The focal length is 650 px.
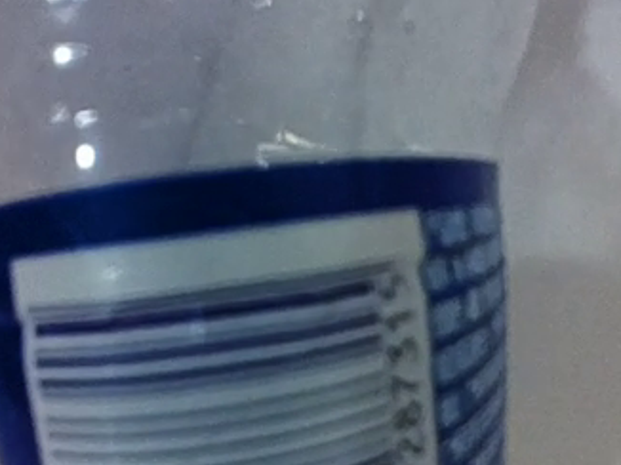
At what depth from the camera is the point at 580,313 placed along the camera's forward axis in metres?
0.17

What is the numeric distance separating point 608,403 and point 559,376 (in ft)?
0.06

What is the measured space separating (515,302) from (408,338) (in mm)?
159

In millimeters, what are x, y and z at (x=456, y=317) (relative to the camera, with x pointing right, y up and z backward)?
(12, -7, -52)

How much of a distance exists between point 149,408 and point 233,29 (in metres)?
0.22

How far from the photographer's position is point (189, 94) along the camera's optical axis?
23.9 centimetres

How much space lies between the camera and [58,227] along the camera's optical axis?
0.04 m

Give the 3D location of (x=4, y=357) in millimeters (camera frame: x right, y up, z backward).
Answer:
(-24, -9, -46)

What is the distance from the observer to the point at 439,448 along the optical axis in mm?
51

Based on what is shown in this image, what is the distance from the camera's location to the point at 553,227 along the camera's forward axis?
192mm

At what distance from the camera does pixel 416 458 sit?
49 mm

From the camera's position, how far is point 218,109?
0.780 ft

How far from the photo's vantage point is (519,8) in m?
0.27

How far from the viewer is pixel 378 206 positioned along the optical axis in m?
0.05

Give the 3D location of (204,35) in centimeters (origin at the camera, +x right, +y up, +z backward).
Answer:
(-4.1, 7.7, -24.4)

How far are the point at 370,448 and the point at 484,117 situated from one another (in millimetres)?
240
